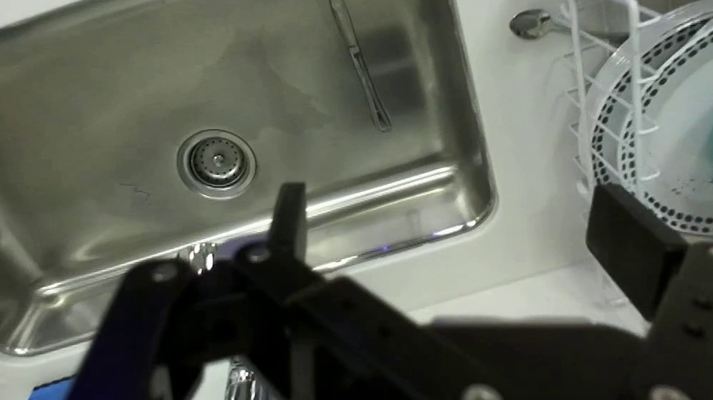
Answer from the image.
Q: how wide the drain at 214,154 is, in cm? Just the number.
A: 11.3
